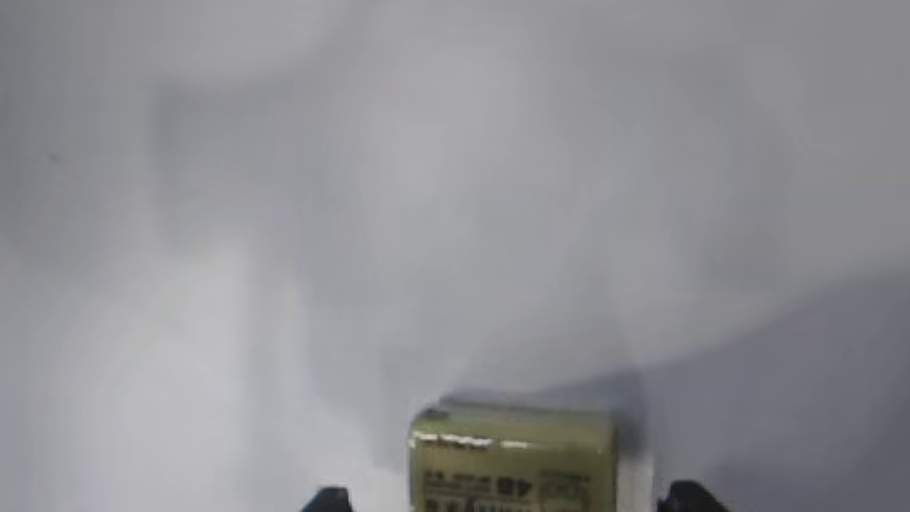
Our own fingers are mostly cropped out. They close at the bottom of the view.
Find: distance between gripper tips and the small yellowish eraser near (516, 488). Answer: I'd put it at 0.011 m.
